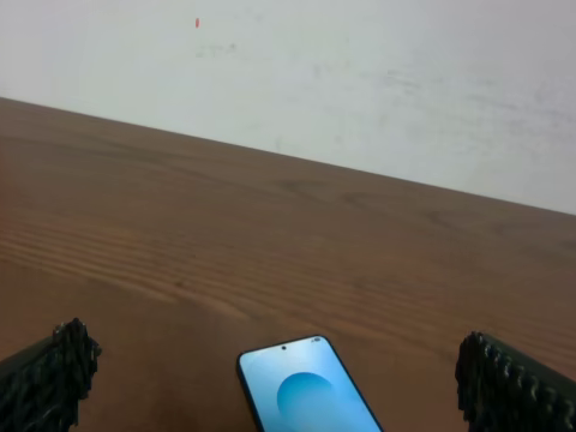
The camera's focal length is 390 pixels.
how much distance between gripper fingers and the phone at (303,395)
7.3 inches.
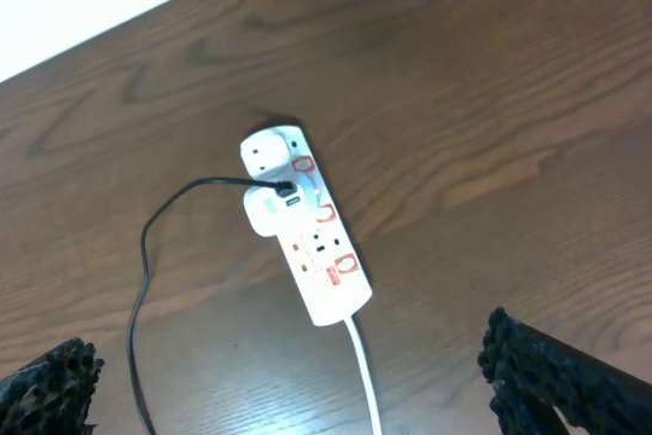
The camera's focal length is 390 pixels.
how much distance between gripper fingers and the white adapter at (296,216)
10.8 inches.
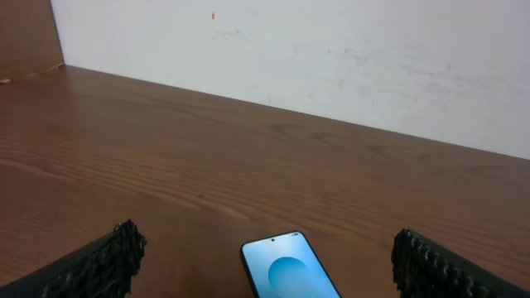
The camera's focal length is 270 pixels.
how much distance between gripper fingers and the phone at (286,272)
7.3 inches.
